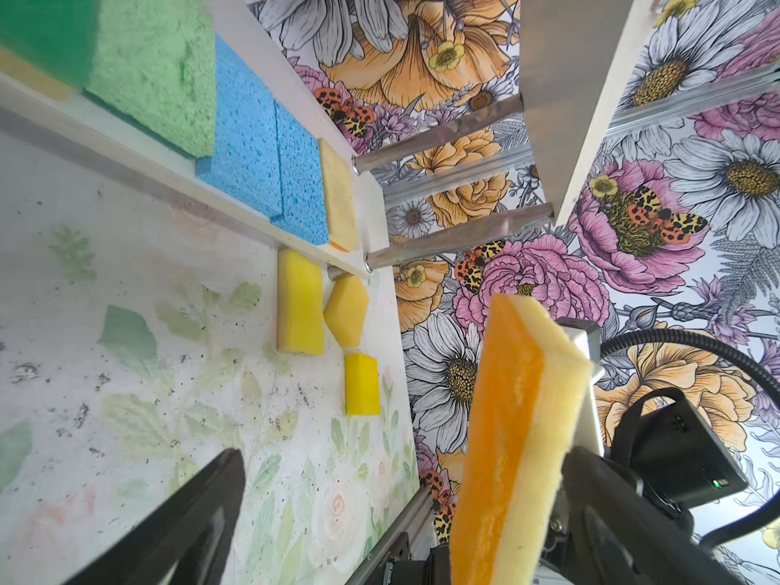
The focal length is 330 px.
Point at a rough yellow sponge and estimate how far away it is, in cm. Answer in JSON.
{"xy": [302, 338], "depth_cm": 38.9}
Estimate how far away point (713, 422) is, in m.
0.660
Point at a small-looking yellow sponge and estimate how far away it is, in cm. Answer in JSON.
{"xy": [363, 405], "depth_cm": 49.5}
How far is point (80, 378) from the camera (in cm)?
19.8
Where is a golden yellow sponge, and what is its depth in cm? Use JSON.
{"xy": [532, 379], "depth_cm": 10.0}
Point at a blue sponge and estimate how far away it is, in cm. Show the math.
Position in the image: (240, 169)
Edge pixels: (234, 51), (239, 199)
Size in pixels = √((239 - 234)² + (199 - 51)²) = 148 px
True size ≈ 12.3 cm
Depth = focal length × true size / size in pixels = 330 × 12.3 / 148 = 27.4 cm
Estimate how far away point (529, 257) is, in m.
0.839
